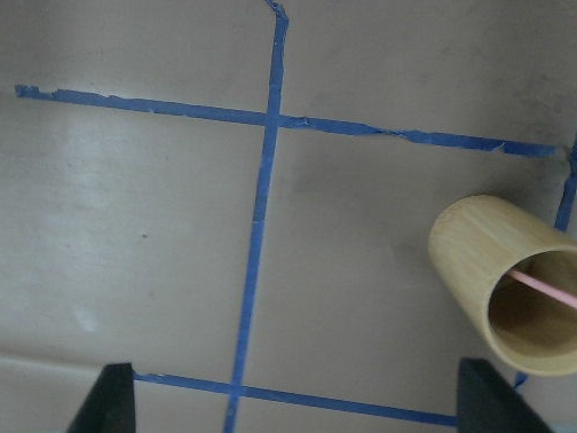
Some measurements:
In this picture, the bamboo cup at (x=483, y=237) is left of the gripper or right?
right

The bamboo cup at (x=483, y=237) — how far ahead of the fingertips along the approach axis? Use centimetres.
18.6

